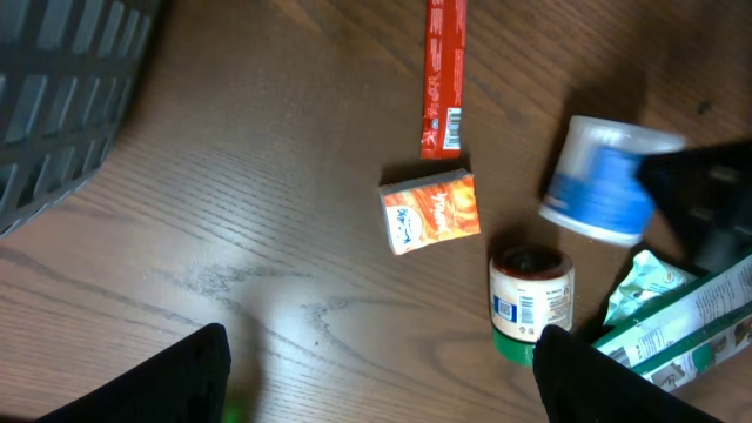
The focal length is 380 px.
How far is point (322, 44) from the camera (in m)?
0.28
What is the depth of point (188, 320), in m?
0.32
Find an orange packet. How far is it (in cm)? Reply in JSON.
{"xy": [429, 203], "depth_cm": 29.3}
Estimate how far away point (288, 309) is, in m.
0.33
